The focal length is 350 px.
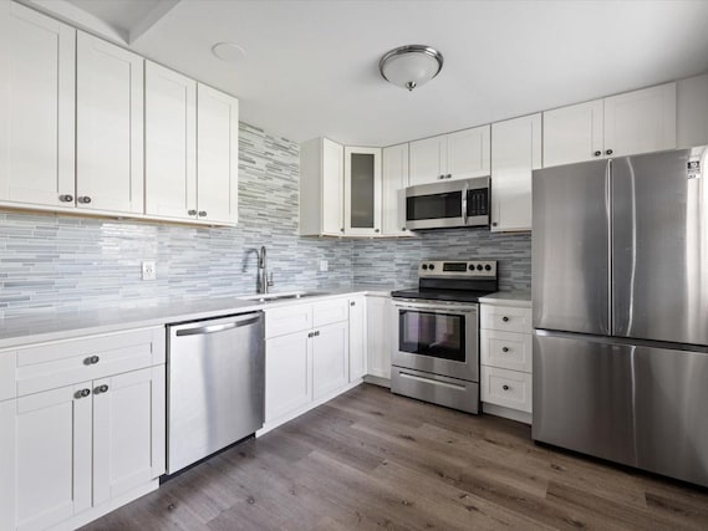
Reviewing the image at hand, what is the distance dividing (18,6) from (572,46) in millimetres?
2710

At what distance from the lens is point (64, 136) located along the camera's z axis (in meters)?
1.72

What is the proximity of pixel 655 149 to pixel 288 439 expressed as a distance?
311 centimetres

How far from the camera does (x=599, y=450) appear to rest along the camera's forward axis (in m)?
2.04

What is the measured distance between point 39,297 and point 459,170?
307 cm

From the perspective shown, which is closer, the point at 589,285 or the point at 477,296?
the point at 589,285

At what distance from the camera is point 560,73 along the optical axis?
2.14 meters

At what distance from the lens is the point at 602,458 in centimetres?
203

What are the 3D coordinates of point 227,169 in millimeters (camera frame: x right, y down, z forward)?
(-895, -678, 2464)

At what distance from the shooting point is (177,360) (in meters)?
1.85

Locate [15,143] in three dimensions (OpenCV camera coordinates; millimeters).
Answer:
(-1525, -550, 1580)

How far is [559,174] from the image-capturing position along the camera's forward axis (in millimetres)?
2181

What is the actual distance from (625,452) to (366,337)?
2.01m

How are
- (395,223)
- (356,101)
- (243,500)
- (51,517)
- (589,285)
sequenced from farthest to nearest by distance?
(395,223) > (356,101) > (589,285) > (243,500) > (51,517)

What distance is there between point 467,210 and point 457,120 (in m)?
0.75

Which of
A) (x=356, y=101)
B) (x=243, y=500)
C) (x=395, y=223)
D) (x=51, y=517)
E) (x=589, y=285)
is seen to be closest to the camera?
(x=51, y=517)

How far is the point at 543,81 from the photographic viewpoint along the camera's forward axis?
223 cm

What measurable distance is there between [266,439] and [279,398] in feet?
0.87

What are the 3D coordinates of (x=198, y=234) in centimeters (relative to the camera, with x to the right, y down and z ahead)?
(-116, -23, 261)

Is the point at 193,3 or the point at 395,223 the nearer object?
the point at 193,3

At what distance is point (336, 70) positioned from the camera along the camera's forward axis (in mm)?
2120

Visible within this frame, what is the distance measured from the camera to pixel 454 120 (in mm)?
2876

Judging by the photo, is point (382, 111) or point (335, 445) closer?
point (335, 445)
